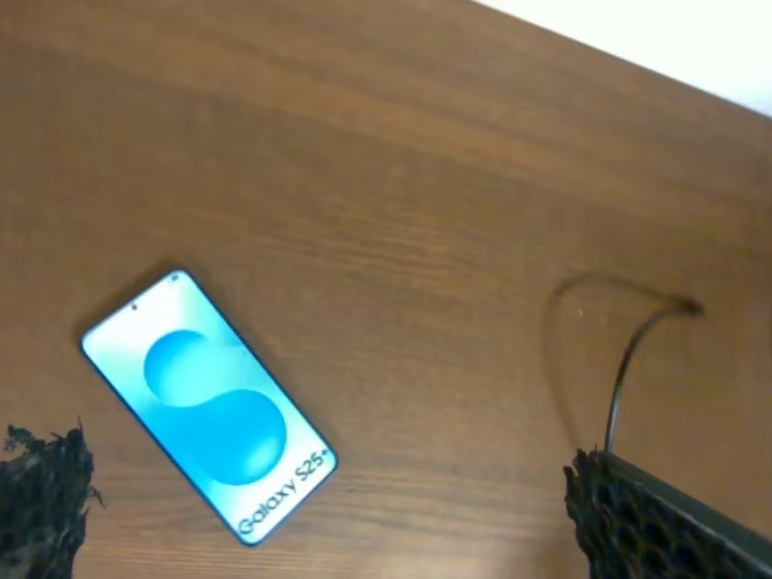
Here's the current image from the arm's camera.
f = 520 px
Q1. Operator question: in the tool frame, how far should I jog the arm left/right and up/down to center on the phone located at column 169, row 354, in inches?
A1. Left 4 in; down 4 in.

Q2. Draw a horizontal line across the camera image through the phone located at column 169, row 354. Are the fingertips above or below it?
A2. Below.

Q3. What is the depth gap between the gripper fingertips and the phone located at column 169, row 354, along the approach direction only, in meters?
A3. 0.19 m.

